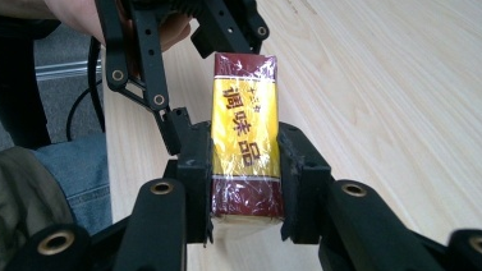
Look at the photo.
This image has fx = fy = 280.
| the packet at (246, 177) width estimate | 2.1 centimeters. |
